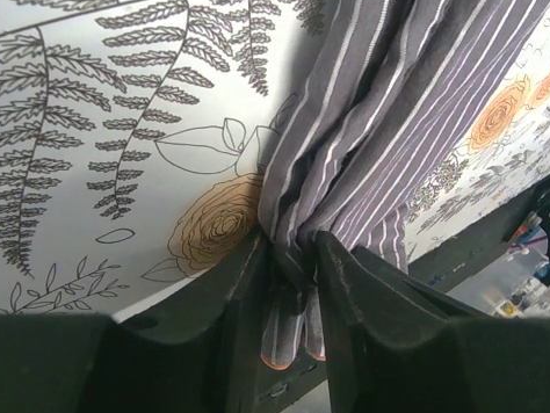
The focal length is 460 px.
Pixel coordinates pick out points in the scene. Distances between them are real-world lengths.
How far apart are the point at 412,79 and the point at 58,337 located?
0.11 metres

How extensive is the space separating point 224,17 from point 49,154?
4.3 cm

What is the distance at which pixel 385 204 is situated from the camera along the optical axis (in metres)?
0.16

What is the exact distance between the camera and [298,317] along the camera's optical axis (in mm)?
150

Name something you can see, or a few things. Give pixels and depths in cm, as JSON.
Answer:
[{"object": "cloth", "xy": [419, 74], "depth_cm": 11.5}]

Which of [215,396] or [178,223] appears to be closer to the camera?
[215,396]

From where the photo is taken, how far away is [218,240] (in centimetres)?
14.0

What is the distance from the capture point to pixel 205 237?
135mm

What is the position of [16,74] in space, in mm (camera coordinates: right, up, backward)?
(-42, 21, -74)

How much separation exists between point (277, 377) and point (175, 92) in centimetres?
21.8

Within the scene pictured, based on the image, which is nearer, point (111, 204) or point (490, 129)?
point (111, 204)

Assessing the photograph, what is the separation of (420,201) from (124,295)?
0.15 meters

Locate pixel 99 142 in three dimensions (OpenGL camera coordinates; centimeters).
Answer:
(-3.5, 1.3, -9.2)

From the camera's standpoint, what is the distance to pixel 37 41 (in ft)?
0.24

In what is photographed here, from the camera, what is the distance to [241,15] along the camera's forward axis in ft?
0.30

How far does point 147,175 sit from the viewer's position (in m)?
0.10

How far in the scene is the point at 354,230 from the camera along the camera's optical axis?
0.527 feet

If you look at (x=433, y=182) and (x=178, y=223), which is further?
(x=433, y=182)
